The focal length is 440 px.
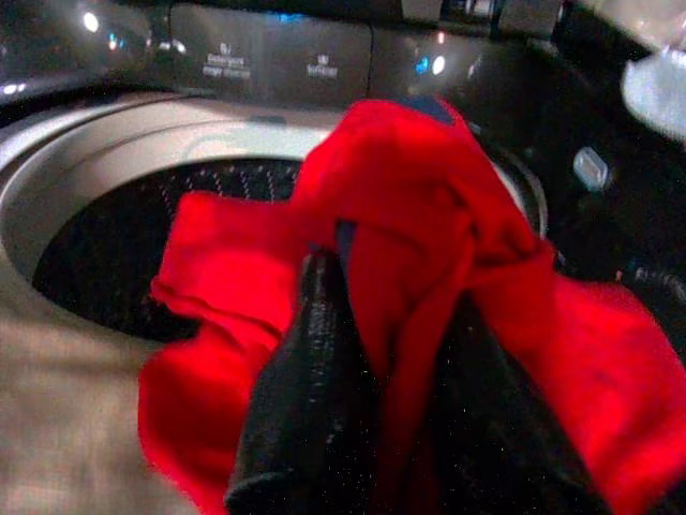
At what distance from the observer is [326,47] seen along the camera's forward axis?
0.393m

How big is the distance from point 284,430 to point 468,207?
0.052 m

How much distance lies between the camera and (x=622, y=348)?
0.098 meters

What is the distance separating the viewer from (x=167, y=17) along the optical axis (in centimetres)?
37.8

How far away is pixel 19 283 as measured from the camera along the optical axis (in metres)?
0.255

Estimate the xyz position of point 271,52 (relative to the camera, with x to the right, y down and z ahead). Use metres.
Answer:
(-0.065, -0.184, 0.399)

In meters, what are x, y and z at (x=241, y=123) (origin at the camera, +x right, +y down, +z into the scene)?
(-0.106, -0.134, 0.455)

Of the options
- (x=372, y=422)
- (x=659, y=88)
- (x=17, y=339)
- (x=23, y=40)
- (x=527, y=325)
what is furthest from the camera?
(x=23, y=40)

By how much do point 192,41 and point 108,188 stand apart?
6.77 inches

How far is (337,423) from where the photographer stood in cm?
5.6

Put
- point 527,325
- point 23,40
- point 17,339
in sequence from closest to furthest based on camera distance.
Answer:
point 527,325, point 17,339, point 23,40

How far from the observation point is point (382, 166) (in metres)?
0.082

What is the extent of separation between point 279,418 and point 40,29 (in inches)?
17.62

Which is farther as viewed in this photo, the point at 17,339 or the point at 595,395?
the point at 17,339

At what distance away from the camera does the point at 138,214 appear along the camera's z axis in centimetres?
44.0

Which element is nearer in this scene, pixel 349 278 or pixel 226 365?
pixel 349 278

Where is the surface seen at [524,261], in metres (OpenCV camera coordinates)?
(0.037, 0.002, 0.088)

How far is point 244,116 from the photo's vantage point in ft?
1.470

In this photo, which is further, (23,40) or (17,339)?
(23,40)

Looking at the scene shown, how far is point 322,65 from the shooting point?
0.403 m

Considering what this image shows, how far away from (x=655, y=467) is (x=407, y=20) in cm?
37.7

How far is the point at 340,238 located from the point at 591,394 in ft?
0.209
